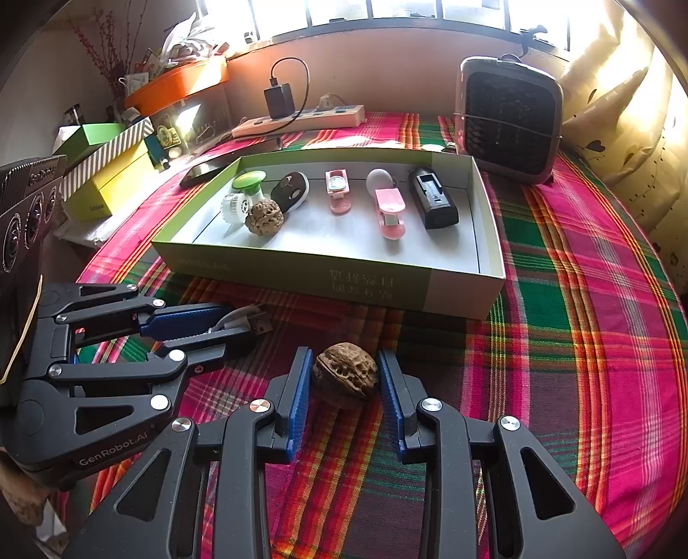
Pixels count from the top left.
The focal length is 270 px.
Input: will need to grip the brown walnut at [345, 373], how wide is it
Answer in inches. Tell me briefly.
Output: roughly 1.1 inches
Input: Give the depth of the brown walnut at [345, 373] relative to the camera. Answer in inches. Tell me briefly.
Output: 4.1 inches or so.
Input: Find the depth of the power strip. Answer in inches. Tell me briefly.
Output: About 14.6 inches from the camera.
